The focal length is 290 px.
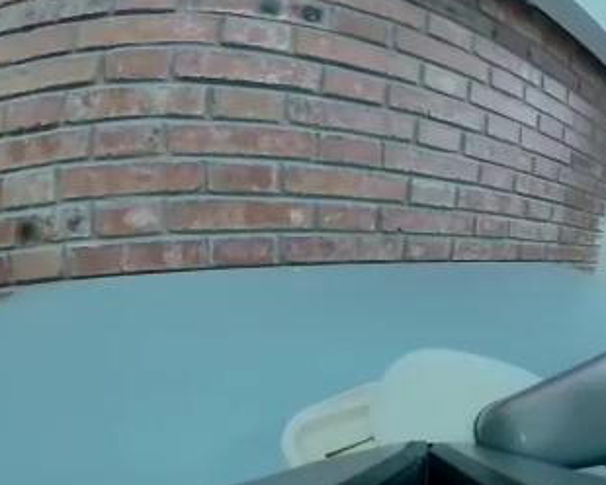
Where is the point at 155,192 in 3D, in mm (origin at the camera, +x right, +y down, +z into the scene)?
(-231, -80, 483)

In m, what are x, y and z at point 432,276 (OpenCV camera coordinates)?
(0.223, 0.056, 0.477)

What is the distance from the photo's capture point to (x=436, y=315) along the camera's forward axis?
0.30 m

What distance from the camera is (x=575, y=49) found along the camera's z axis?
0.56m

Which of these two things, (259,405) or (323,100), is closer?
(259,405)

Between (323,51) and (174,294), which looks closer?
(174,294)

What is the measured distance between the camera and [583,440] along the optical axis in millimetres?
39

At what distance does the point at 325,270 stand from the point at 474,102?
1.570 ft

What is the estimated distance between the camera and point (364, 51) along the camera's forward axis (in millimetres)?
502

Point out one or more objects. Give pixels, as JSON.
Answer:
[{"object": "soap", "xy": [448, 386]}, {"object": "dish", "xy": [329, 429]}]

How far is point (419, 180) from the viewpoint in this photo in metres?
0.55

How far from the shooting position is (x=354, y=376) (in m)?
0.20

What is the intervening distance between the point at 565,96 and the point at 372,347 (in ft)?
2.94

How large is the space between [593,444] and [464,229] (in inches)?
24.64

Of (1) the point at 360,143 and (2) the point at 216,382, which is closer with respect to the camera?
(2) the point at 216,382

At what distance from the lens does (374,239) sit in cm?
55.6

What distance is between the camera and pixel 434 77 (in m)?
0.53

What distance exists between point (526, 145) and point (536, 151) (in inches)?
1.69
